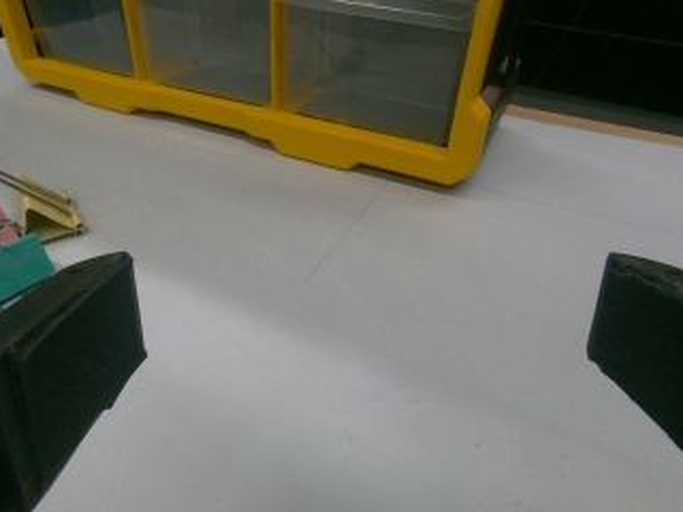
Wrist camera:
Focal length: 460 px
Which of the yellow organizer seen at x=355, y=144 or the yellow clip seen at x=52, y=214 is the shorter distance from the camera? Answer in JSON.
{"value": "yellow clip"}

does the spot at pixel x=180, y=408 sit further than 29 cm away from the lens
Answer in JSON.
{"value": false}

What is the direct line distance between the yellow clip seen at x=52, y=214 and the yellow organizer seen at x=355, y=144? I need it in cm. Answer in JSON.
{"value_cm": 17.0}

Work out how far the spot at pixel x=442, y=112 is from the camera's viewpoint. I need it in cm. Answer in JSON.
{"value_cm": 26.5}

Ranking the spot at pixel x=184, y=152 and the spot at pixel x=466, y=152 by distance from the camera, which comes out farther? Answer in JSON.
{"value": "spot at pixel x=184, y=152"}

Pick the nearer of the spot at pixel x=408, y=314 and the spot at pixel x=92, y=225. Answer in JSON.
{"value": "spot at pixel x=408, y=314"}

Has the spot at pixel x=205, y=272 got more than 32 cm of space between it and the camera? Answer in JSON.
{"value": false}

